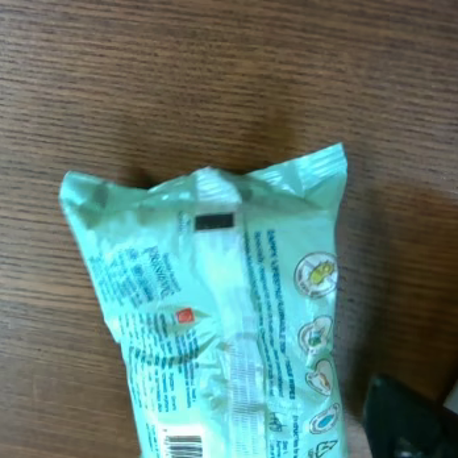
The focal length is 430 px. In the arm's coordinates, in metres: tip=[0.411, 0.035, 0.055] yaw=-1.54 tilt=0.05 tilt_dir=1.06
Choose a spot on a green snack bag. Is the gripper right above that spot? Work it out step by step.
Green snack bag: at (209, 255)
Going straight down, the gripper lands at: (179, 320)
Offset right in the image ≈ 0.008 m
Offset up in the image ≈ 0.021 m
Image right, in the arm's axes = (cos(yaw), sin(yaw)) = (cos(-1.54), sin(-1.54)) = (0.031, -1.000)
Image up, in the arm's axes = (-sin(yaw), cos(yaw)) = (1.000, 0.031)
Move = offset right × image right + offset up × image up = 0.008 × (0.031, -1.000) + 0.021 × (1.000, 0.031) = (0.021, -0.007) m
New position = tip + move = (0.411, 0.035) + (0.021, -0.007) = (0.432, 0.028) m
Length of the move = √(0.021² + (-0.007)²) = 0.022 m
Lined up (within 0.02 m)? 0.022 ≥ 0.02, so no
